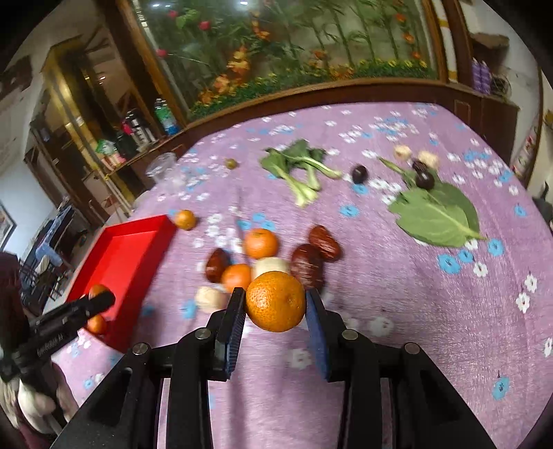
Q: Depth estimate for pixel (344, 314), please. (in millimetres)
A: 173 millimetres
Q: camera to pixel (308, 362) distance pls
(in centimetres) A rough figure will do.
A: 15 centimetres
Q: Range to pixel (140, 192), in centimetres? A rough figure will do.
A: 197 centimetres
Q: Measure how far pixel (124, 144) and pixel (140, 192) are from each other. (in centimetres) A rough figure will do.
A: 73 centimetres
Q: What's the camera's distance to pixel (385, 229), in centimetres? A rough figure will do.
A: 22 centimetres
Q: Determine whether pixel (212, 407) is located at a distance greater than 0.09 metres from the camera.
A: yes
